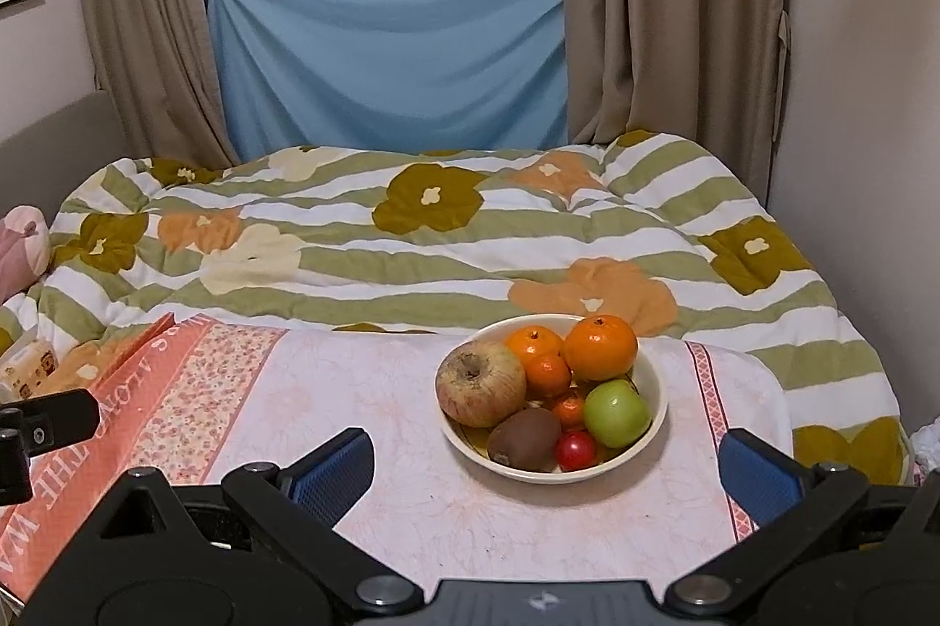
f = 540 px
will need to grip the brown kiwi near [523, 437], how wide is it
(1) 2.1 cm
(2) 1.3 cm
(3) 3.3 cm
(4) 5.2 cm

4

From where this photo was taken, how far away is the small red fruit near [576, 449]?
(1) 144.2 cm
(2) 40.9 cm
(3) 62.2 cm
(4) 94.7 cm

2

